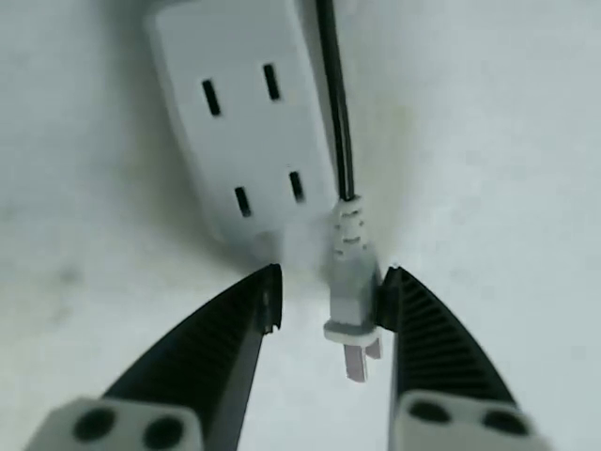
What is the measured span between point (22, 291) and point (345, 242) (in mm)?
88

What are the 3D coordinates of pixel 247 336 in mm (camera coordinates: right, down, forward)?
(-15, 27, 104)

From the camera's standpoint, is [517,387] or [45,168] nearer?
[45,168]

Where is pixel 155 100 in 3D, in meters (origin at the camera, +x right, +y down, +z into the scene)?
(-0.036, -0.030, 0.100)

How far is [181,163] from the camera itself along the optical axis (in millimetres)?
107

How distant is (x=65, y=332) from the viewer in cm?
12.0

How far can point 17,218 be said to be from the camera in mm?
104

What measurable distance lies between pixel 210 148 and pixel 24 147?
43 millimetres

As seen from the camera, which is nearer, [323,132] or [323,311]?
[323,132]

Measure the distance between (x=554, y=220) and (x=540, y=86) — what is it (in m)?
0.05

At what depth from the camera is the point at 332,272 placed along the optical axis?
0.405 ft

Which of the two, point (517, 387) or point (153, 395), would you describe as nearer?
point (153, 395)

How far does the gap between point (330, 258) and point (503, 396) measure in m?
0.06

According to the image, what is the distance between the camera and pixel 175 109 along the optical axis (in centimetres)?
9.7

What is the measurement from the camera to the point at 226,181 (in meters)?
0.10

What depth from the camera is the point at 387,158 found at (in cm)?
11.9

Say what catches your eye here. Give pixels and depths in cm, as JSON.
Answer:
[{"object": "plug", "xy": [350, 303], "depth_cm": 12.0}]

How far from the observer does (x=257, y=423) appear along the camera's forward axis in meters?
0.15
